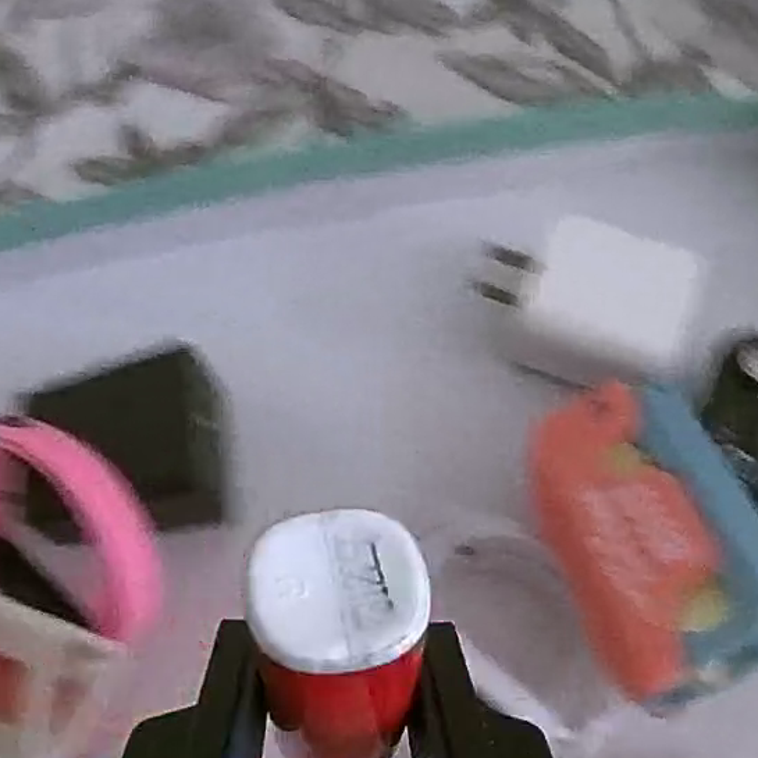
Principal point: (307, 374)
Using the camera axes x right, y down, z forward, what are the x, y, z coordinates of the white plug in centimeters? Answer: (7.0, -2.9, 20.4)
